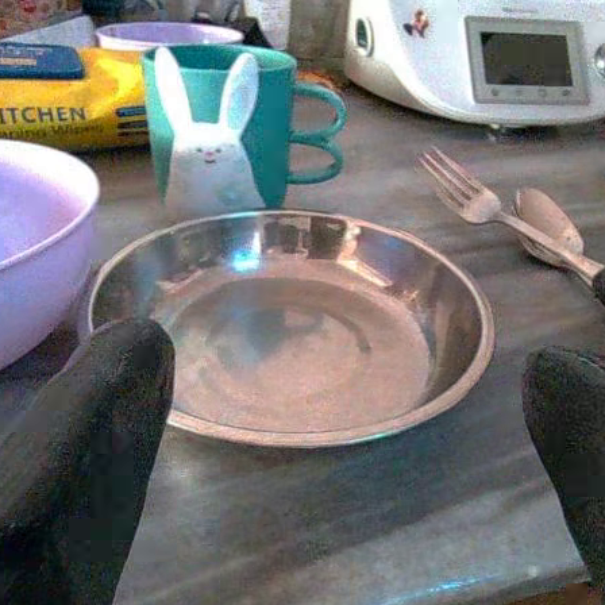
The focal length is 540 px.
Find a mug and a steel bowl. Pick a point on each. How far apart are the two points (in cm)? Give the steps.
Mug: at (218, 100), depth ≈ 26.0 cm
Steel bowl: at (323, 330), depth ≈ 24.4 cm
Gap across the image ≈ 12.1 cm
Depth gap = 26.0 - 24.4 = 1.6 cm
Straight-line distance = √(gap across the image² + depth gap²) = √(12.1² + 1.6²) = 12.2 cm
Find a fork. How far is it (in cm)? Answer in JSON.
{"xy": [461, 189], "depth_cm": 37.2}
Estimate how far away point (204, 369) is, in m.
0.218
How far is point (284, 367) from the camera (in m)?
0.224
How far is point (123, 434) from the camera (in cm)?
7.5
